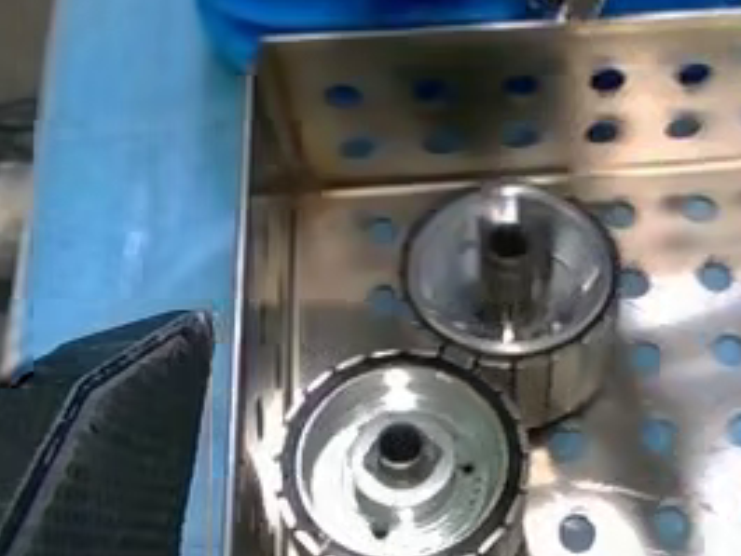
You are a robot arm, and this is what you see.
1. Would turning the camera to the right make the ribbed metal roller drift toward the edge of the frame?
No.
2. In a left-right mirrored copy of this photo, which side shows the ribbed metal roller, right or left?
Left.
